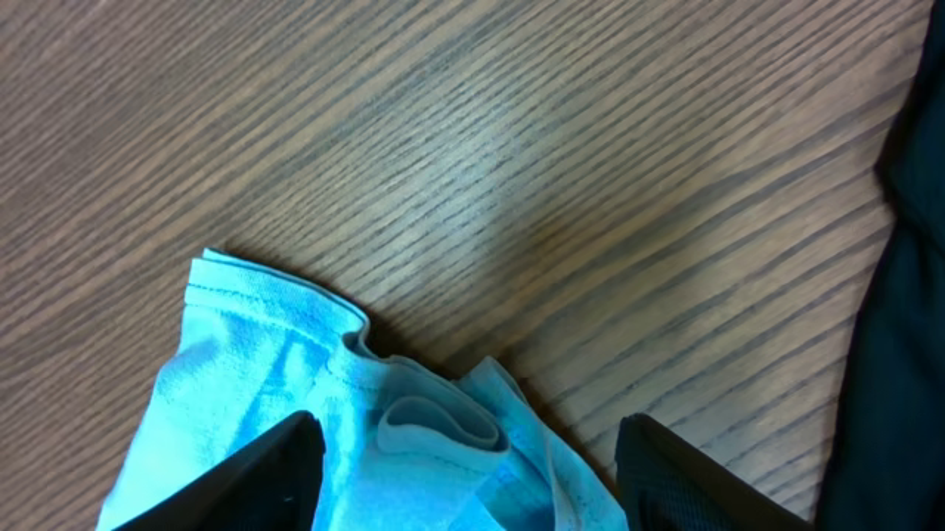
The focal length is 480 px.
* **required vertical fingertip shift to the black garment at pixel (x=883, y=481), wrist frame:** down 5.4 centimeters
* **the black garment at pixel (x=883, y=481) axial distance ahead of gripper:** 3.7 centimeters
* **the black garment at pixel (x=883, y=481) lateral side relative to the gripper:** right
